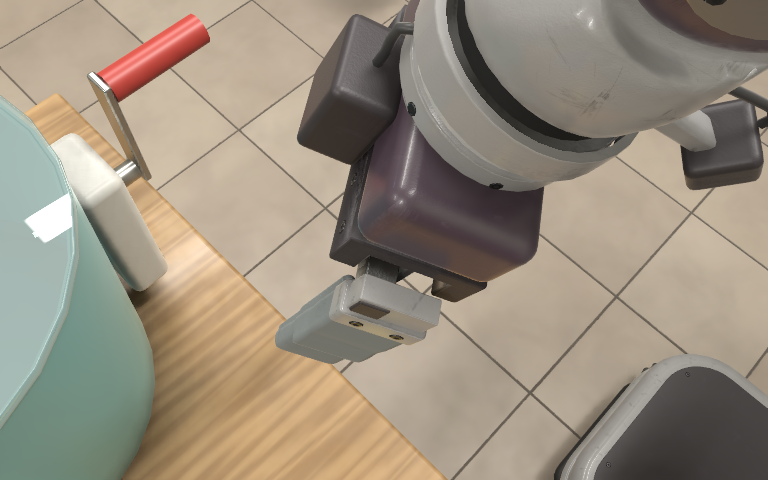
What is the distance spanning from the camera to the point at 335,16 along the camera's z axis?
187.0 centimetres

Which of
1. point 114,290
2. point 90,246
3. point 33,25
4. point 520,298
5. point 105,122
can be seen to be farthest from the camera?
point 33,25

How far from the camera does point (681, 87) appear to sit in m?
0.145

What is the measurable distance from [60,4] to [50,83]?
262 mm

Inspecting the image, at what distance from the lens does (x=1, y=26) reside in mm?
1803

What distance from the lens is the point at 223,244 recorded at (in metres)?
1.550

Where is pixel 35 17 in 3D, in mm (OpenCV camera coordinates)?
(-898, -574, 1822)

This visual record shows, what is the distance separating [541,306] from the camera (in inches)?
59.70

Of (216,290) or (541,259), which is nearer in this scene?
(216,290)

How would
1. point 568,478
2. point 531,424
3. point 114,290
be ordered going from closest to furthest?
1. point 114,290
2. point 568,478
3. point 531,424

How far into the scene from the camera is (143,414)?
1.852ft

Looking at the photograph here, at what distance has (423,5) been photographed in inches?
7.26

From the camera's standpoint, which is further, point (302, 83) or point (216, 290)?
point (302, 83)

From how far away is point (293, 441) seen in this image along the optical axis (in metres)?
0.583

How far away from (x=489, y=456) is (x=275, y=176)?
2.540 feet

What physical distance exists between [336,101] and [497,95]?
0.168 feet

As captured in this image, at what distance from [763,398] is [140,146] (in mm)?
1385

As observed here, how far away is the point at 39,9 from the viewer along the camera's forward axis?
183.5cm

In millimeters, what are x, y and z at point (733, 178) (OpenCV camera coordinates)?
(117, -21, 237)

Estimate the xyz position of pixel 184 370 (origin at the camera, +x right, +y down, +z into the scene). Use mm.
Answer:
(-171, 112, 606)

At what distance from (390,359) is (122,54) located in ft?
3.390

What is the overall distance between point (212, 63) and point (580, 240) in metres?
0.999

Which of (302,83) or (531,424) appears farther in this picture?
(302,83)
